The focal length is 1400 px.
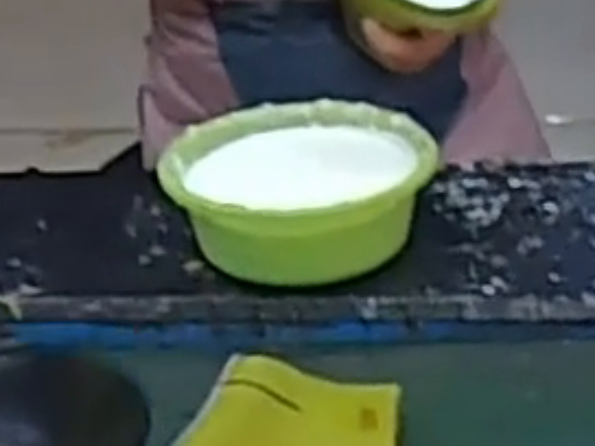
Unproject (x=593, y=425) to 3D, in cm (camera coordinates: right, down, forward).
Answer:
(18.7, 12.7, 86.6)

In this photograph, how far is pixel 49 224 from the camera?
110.1cm

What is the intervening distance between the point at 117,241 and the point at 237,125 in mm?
125

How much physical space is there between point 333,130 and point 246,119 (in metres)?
0.071

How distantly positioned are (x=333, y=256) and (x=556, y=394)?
0.595ft

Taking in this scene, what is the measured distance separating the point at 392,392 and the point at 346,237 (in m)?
0.134

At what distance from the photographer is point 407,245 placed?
101.9 centimetres

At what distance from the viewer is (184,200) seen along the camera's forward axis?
0.976 meters

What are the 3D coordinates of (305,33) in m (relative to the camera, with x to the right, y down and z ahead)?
(0.007, -0.157, 1.173)

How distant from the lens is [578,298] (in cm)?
94.2

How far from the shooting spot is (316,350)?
3.174 ft

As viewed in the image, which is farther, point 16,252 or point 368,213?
point 16,252

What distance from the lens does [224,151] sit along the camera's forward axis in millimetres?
1040

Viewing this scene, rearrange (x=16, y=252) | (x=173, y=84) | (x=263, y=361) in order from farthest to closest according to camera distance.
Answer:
(x=173, y=84), (x=16, y=252), (x=263, y=361)

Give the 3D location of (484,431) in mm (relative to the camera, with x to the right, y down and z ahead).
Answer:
(119, 133, 881)

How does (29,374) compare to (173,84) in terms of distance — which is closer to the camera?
(29,374)

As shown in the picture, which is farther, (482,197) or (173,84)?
(173,84)

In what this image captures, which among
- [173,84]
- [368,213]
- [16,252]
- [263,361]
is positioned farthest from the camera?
[173,84]

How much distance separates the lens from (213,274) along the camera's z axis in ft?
3.317

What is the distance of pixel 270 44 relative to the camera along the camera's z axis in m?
1.190

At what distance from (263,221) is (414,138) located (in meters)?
0.145

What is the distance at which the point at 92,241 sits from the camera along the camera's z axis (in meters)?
1.055

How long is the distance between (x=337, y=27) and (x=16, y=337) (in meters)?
0.369
